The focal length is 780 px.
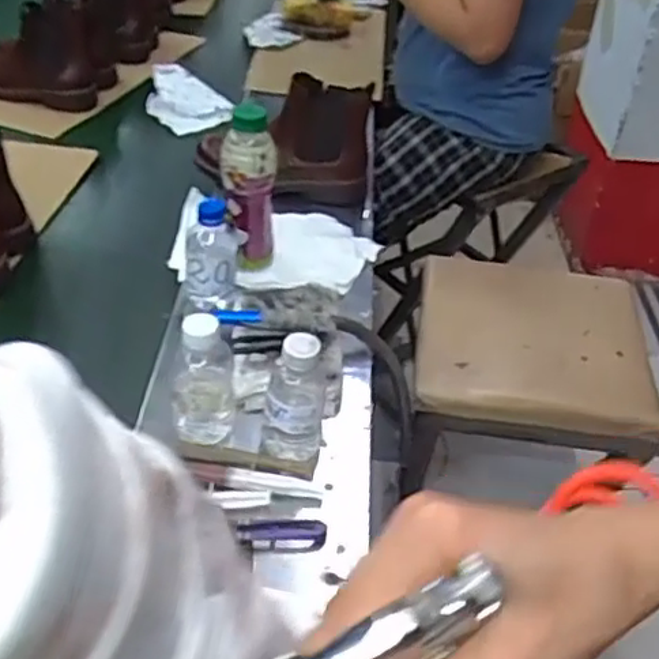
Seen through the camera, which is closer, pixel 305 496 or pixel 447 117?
pixel 305 496

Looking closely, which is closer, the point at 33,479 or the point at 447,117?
the point at 33,479

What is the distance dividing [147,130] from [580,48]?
74.54 inches

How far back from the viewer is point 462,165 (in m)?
1.321

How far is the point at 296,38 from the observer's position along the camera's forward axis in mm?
1652

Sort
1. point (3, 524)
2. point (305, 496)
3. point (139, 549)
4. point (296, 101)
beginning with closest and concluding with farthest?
point (3, 524) < point (139, 549) < point (305, 496) < point (296, 101)

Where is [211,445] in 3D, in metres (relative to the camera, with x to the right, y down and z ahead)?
(-0.111, 0.109, 0.739)

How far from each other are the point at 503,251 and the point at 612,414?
0.909 meters

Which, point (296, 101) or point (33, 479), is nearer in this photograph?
point (33, 479)

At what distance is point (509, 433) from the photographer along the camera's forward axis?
94.9cm

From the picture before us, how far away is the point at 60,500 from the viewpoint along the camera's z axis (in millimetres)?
161

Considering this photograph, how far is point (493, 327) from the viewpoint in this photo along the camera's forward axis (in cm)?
98.7

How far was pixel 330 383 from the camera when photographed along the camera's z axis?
0.816 metres

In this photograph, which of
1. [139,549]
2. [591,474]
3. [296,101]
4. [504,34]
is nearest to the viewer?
[139,549]

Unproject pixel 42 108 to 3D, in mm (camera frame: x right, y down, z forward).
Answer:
(-508, -392, 1369)

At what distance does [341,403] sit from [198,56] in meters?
1.235

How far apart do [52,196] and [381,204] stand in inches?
21.66

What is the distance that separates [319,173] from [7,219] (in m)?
0.422

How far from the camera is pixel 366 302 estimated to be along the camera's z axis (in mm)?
955

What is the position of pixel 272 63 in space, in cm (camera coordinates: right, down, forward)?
(-12.2, -57.4, 166.2)

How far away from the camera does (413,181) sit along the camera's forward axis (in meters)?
1.312

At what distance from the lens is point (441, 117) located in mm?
1311

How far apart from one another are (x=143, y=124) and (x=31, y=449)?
129.4 centimetres
